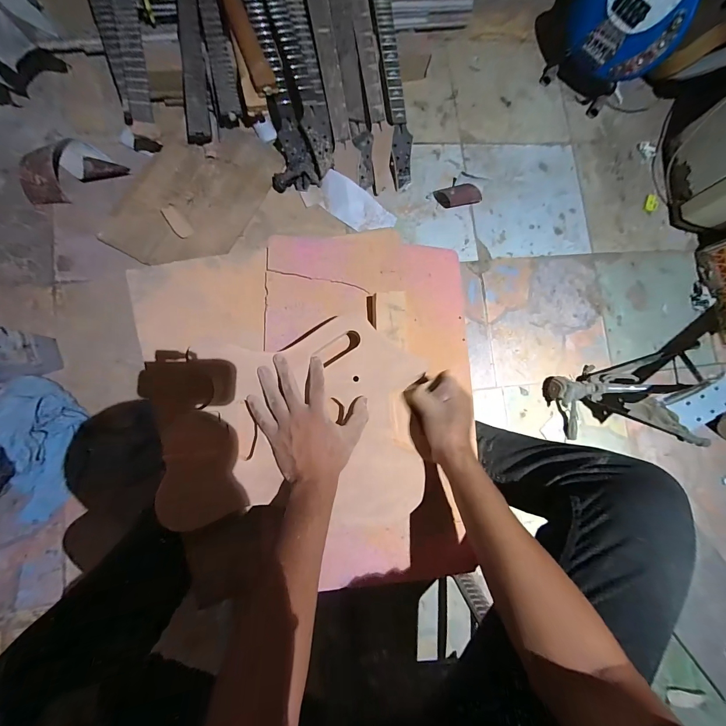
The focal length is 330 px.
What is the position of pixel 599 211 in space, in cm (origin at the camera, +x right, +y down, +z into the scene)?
(76.6, -49.0, 106.0)

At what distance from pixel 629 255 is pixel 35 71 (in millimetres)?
1787

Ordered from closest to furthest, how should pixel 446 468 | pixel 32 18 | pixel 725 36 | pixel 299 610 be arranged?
pixel 299 610
pixel 446 468
pixel 32 18
pixel 725 36

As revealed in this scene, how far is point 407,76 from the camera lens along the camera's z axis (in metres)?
1.045

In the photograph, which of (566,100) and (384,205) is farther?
(566,100)

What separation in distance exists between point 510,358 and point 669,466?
0.598 m

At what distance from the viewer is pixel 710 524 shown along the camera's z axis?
1.010 m

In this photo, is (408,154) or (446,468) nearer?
(446,468)

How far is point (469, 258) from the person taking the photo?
101.7 centimetres

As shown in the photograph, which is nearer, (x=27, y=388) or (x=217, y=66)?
(x=27, y=388)

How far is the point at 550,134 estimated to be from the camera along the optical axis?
1.106 m

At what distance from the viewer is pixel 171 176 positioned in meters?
0.905

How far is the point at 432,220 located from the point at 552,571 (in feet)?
3.101

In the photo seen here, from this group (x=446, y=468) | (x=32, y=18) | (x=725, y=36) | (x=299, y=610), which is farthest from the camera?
(x=725, y=36)

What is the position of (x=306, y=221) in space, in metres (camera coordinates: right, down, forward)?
(-0.166, -0.414, 0.954)

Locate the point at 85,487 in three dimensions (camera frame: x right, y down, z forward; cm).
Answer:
(-69.6, 31.4, 82.2)

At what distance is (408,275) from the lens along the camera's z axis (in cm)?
56.2

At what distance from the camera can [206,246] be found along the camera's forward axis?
91.8cm

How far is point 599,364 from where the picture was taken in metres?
1.011

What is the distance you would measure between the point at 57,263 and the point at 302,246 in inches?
31.41

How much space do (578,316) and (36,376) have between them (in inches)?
59.25

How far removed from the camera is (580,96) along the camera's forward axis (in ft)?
3.618

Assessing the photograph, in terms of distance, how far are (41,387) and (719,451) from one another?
1.899m
